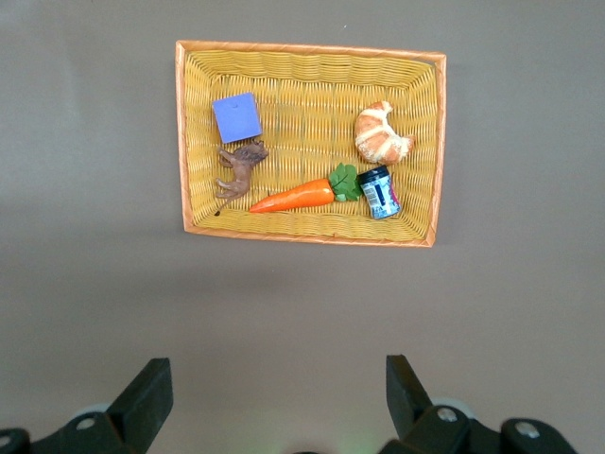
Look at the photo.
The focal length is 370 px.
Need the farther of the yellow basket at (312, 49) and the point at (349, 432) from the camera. The point at (349, 432).
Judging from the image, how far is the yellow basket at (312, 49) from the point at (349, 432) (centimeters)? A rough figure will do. 66 centimeters.
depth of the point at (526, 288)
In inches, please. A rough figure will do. 25 inches.
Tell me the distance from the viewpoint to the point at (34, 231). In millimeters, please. 633 millimeters.
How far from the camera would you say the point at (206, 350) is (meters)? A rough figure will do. 0.66 meters.
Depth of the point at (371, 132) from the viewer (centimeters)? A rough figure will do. 56 centimeters.
